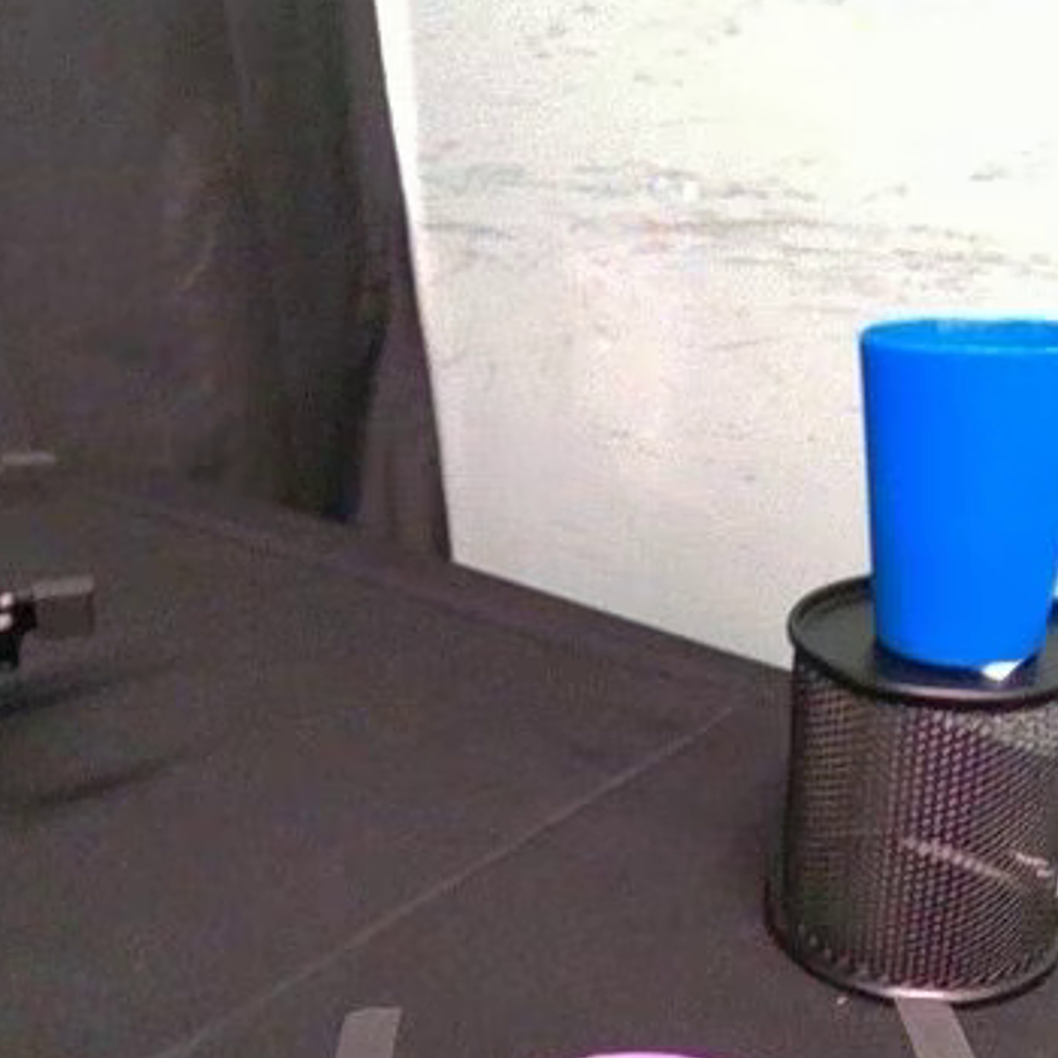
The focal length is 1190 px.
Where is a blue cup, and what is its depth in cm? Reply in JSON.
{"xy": [980, 403], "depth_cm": 27.5}
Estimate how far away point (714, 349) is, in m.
0.849
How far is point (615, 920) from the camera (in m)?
0.374
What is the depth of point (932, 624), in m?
0.308
